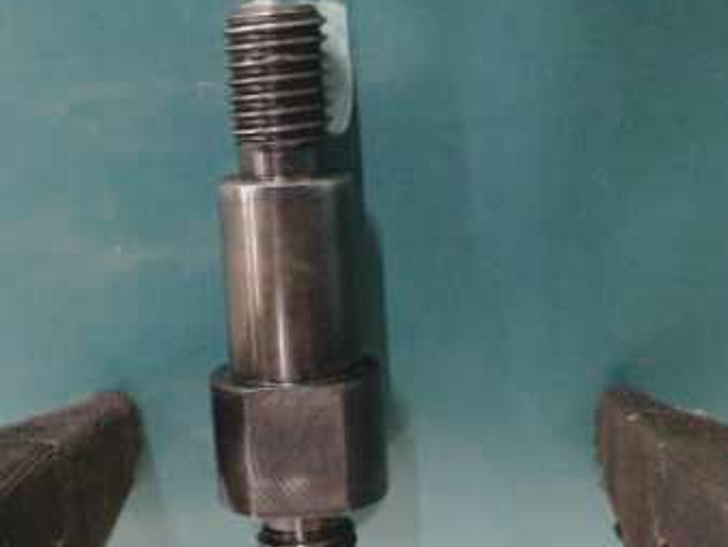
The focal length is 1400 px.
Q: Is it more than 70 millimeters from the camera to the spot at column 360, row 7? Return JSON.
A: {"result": true}
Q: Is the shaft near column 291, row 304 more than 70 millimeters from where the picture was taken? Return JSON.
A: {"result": true}
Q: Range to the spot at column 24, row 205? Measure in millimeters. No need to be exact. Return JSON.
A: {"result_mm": 164}
